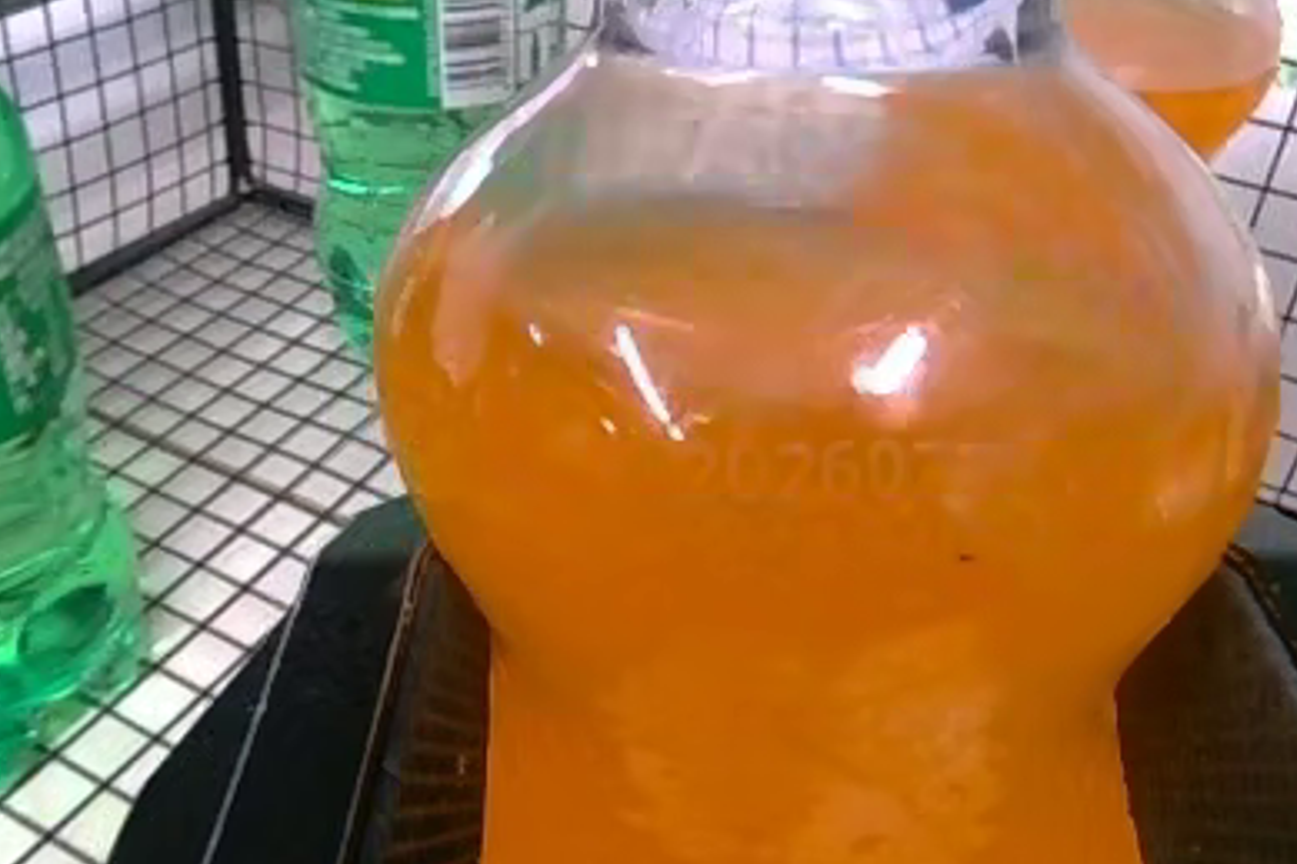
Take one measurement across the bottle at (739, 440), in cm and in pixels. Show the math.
Real size ~ 5.1 cm
Opposite edges: (391, 440), (1271, 440)
Apparent size = 1271 - 391 = 880 px
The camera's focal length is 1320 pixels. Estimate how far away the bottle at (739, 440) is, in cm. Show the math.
Depth = focal length * real size / apparent size = 1320 * 5.1 / 880 = 7.6 cm
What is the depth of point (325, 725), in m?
0.069
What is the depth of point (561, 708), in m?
0.082
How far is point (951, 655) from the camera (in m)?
0.072
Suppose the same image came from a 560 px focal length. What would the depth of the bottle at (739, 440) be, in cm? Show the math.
Depth = focal length * real size / apparent size = 560 * 5.1 / 880 = 3.2 cm
